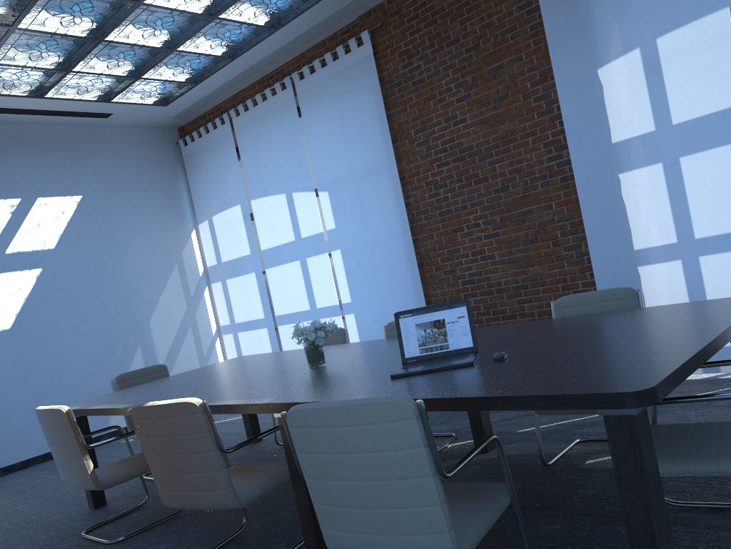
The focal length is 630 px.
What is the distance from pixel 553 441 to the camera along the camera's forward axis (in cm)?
413

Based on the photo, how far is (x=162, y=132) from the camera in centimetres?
900

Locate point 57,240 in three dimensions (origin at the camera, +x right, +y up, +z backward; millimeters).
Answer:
(-3773, 725, -7748)

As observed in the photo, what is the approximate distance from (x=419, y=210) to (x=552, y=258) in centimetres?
153

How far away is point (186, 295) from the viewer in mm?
8931

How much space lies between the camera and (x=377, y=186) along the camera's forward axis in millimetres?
6750

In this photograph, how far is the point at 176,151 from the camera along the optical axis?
29.9ft

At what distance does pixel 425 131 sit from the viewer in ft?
20.7

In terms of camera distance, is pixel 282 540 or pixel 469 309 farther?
pixel 282 540

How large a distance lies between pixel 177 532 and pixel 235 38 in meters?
4.93

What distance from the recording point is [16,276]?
7365 millimetres

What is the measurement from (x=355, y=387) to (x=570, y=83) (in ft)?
11.8

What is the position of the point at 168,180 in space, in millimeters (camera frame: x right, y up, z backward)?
(-2787, 1688, -8965)

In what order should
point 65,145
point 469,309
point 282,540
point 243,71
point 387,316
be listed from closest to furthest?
1. point 469,309
2. point 282,540
3. point 387,316
4. point 243,71
5. point 65,145

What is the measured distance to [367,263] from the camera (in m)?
7.03

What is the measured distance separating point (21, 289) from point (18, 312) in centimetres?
27

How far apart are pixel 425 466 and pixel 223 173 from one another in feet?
23.7

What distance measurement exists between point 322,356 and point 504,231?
8.81ft

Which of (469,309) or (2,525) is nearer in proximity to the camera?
(469,309)

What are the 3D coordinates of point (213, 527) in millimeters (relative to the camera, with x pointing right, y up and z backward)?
(-925, -1389, -3857)

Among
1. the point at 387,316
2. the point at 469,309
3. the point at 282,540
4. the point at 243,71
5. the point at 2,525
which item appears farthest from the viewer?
the point at 243,71

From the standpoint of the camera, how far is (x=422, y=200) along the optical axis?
255 inches
